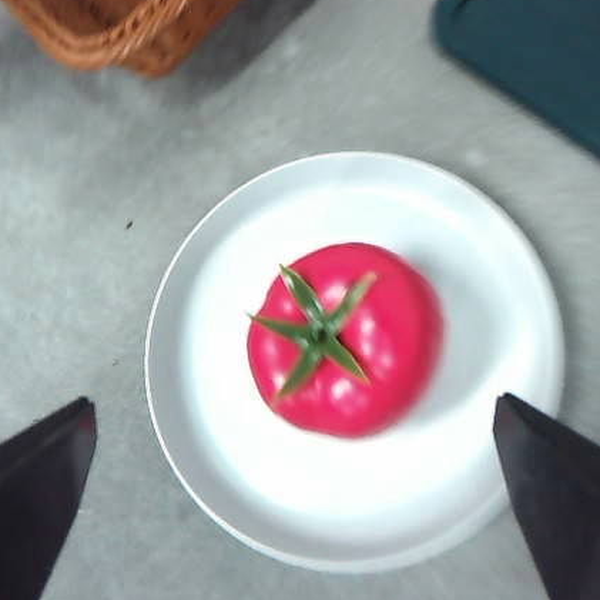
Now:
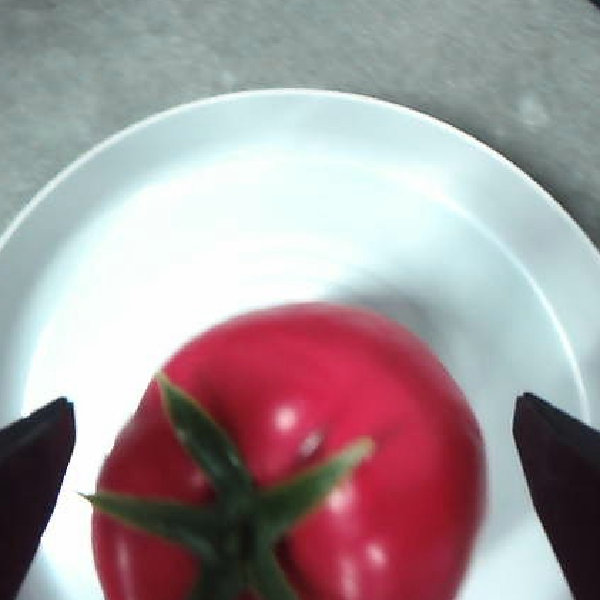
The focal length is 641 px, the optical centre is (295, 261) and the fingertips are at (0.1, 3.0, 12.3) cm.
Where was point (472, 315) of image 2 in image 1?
[448, 266]
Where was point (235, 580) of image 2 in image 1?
[318, 352]
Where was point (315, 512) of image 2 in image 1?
[351, 316]
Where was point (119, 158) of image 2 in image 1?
[245, 197]
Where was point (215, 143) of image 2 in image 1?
[297, 185]
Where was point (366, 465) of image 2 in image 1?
[373, 287]
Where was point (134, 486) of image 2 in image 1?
[273, 319]
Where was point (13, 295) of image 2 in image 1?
[188, 277]
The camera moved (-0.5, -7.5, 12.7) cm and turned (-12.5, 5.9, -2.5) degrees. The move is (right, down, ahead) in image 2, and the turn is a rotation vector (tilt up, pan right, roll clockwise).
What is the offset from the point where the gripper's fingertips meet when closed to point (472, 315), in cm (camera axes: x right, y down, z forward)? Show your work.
Match in image 1: (448, 266)
Lens distortion: small
With the camera's turn undone = (448, 266) rotated by (12.5, -5.9, 2.5) degrees = (385, 131)
Disparity in y = 131 - 315 = -184 px
Pixels from centre = 131 - 261 = -130 px
Depth = (focal length * move down - pixels from centre * move ahead) / disparity = (641 * (-7.5) - (-130) * 12.7) / (-184) = (-4807.5 - (-1651)) / (-184) = -3156.5 / (-184) = 17.2 cm
Right of the camera = (x - centre x) * depth / focal length = (472 - 295) * 17.2 / 641 = 4.7 cm
Down from the camera = (y - centre y) * depth / focal length = (315 - 261) * 17.2 / 641 = 1.4 cm
Offset = (right, down, depth) - fingertips = (4.7, 1.4, 17.2) - (0.1, 3.0, 12.3) = (4.6, -1.6, 4.9) cm
Is that point where the fingertips would close? no
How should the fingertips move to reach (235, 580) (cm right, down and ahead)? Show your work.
Match in image 1: (318, 352)
Lens distortion: small
With the camera's turn undone = (318, 352) rotated by (12.5, -5.9, 2.5) degrees = (251, 211)
Disparity in y = 211 - 580 = -369 px
Pixels from centre = 211 - 261 = -50 px
Depth = (focal length * move down - pixels from centre * move ahead) / disparity = (641 * (-7.5) - (-50) * 12.7) / (-369) = (-4807.5 - (-635)) / (-369) = -4172.5 / (-369) = 11.3 cm
Right of the camera = (x - centre x) * depth / focal length = (235 - 295) * 11.3 / 641 = -1.1 cm
Down from the camera = (y - centre y) * depth / focal length = (580 - 261) * 11.3 / 641 = 5.6 cm
Offset = (right, down, depth) - fingertips = (-1.1, 5.6, 11.3) - (0.1, 3.0, 12.3) = (-1.2, 2.6, -1.0) cm
Is that point where the fingertips would close? no
